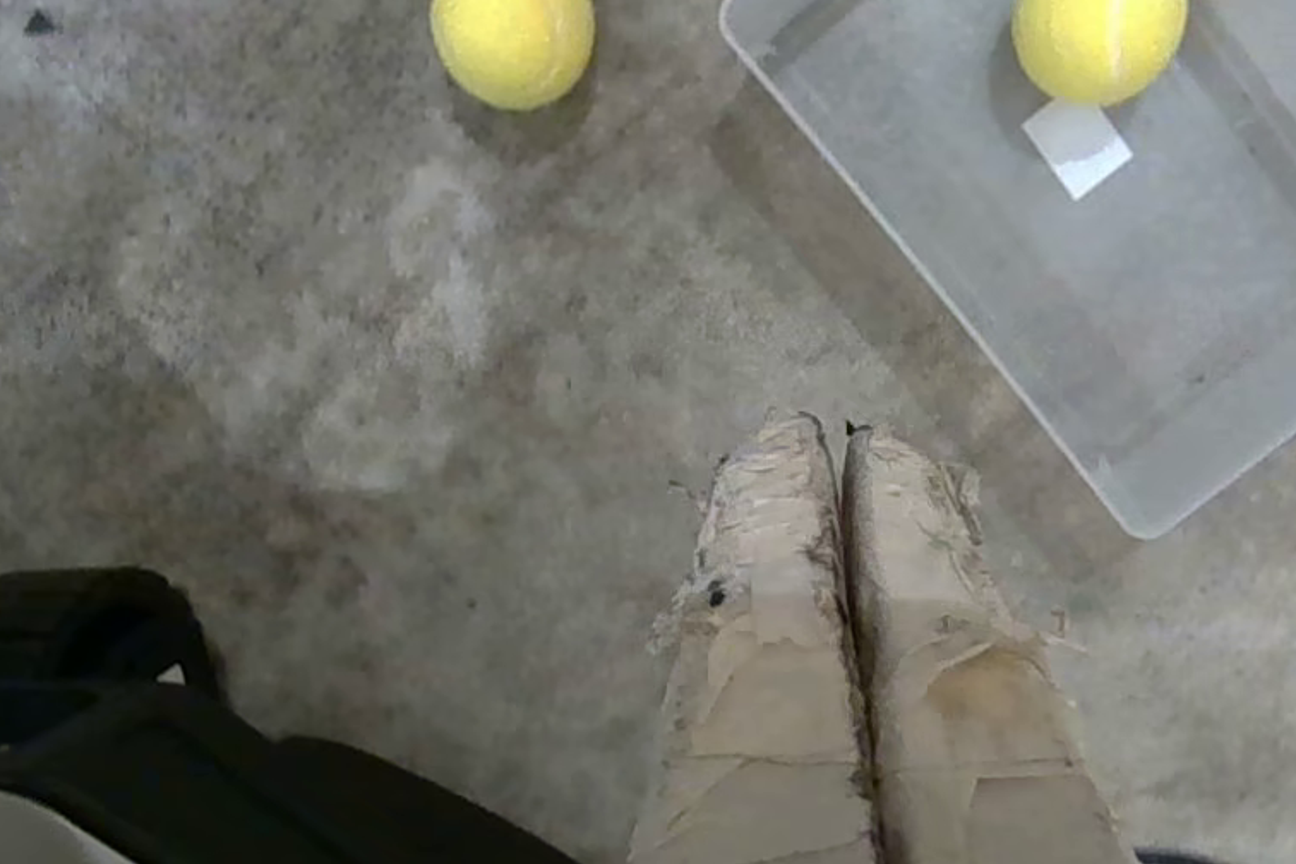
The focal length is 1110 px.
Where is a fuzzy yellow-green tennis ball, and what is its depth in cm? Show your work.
Location: (1098, 30)
Opposite edges: (1018, 0), (1184, 24)
Size in the image = sqrt((1184 - 1018)^2 + (24 - 0)^2) = 168 px
Physical size ≈ 6.4 cm
Depth = focal length * physical size / size in the image = 1110 * 6.4 / 168 = 42.3 cm
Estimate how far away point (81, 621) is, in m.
0.473
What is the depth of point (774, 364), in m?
0.511
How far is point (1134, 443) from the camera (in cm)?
51.1
